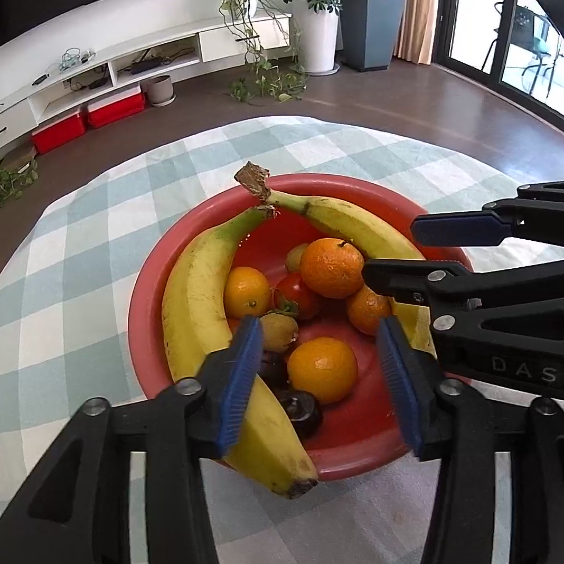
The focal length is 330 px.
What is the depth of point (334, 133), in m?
0.394
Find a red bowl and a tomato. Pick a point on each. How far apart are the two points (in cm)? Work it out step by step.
Red bowl: pixel (359, 438), depth ≈ 12.4 cm
Tomato: pixel (292, 290), depth ≈ 19.9 cm
Difference across the image ≈ 6.6 cm
Depth difference = 19.9 − 12.4 = 7.5 cm
Total distance = √(difference across the image² + depth difference²) = √(6.6² + 7.5²) = 10.0 cm
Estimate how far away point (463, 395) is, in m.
0.071
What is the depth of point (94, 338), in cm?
19.8
